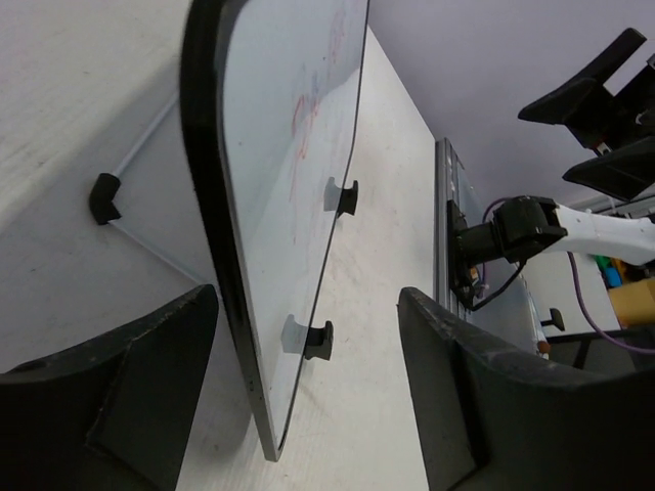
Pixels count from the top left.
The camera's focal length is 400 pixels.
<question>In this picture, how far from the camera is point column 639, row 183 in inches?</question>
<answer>14.6 in or so.</answer>
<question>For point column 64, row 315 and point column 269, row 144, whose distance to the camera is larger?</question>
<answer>I'd go with point column 64, row 315.</answer>
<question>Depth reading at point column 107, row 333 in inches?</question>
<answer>Somewhere near 3.8 in.</answer>
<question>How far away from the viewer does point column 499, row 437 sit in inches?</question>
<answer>Estimated at 2.5 in.</answer>
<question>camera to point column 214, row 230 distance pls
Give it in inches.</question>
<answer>Somewhere near 3.0 in.</answer>
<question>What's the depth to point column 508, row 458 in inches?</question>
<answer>Roughly 2.5 in from the viewpoint.</answer>
